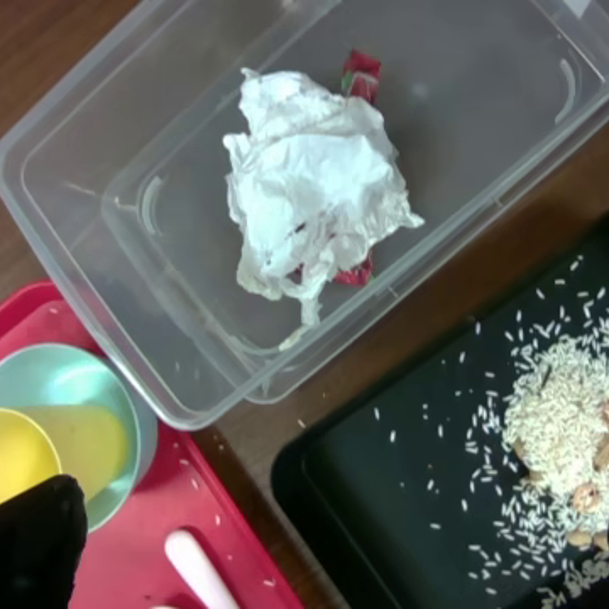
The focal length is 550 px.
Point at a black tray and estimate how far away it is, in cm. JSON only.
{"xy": [361, 506], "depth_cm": 34.9}
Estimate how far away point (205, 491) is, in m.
0.36
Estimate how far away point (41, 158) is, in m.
0.30
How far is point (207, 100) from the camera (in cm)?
36.5
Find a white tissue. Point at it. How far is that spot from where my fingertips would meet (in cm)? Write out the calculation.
Where the fingertips would meet: pixel (345, 504), depth ≈ 9.5 cm
White tissue: pixel (315, 180), depth ≈ 31.2 cm
Forward = object depth - fingertip depth = 31.2 - 9.5 = 21.7 cm
Right of the fingertips ≈ -1.8 cm
Down from the fingertips ≈ -10.4 cm
Straight-line distance = √(forward² + right² + down²) = √(21.7² + (-1.8)² + (-10.4)²) = 24.1 cm
